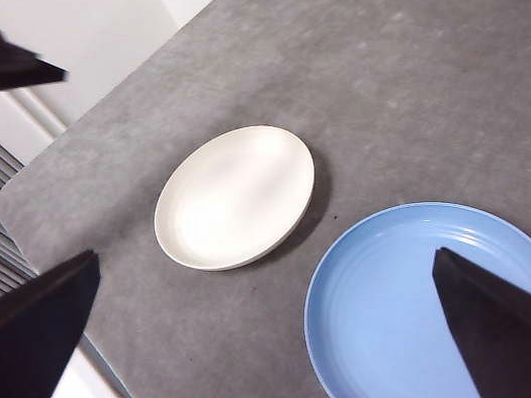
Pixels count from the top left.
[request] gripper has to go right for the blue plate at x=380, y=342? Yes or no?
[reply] yes
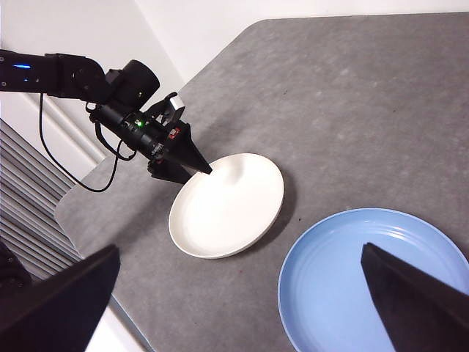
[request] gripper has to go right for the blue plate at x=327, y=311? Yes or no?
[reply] yes
